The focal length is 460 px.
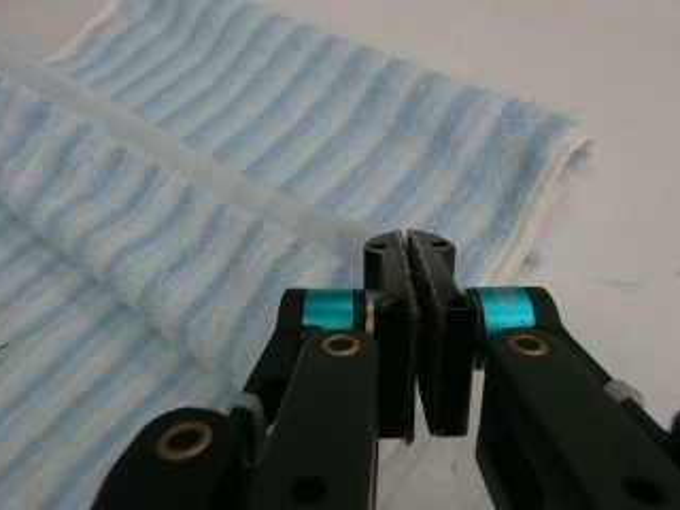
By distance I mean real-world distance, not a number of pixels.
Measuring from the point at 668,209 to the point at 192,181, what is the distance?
0.177 metres

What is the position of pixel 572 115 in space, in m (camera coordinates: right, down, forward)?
(0.099, -0.059, 0.193)

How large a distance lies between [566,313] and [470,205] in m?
0.049

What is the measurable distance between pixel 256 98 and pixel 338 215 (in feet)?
0.313

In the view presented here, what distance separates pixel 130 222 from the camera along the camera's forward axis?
174 millimetres

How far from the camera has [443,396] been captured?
0.266 ft

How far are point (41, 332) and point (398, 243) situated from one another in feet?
0.445

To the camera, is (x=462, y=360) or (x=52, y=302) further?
(x=52, y=302)

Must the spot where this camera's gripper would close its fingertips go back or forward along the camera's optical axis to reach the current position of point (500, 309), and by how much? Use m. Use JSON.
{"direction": "back", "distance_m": 0.032}

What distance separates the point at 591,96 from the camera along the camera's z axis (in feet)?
0.648

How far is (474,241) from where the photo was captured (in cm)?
16.1

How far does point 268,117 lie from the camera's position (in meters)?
0.214

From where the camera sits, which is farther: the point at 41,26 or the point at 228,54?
the point at 41,26

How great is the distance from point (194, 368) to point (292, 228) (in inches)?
2.19

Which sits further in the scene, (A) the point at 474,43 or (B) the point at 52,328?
(A) the point at 474,43

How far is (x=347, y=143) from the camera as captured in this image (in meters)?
0.193

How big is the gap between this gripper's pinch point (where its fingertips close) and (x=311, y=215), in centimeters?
6.1

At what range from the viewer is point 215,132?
0.212 meters

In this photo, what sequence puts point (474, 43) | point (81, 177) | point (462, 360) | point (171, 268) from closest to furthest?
point (462, 360), point (171, 268), point (81, 177), point (474, 43)

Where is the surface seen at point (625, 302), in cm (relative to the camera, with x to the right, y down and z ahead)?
(9.3, 1.6, 14.6)

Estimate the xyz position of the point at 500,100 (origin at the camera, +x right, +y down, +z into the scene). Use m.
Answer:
(0.063, -0.060, 0.178)

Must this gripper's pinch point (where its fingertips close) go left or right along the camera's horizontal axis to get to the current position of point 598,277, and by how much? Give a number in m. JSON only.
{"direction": "right", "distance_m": 0.074}

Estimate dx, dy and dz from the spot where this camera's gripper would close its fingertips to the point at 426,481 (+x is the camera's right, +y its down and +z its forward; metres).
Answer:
(0.011, 0.054, 0.014)

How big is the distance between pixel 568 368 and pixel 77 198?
0.612 ft

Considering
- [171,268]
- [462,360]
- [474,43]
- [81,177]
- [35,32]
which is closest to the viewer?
[462,360]

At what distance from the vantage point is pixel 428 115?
0.611ft

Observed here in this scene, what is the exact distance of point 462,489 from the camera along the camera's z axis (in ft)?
0.406
